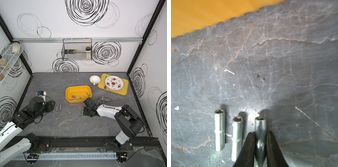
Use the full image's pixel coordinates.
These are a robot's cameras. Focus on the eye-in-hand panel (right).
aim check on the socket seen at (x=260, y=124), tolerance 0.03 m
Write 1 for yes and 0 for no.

1

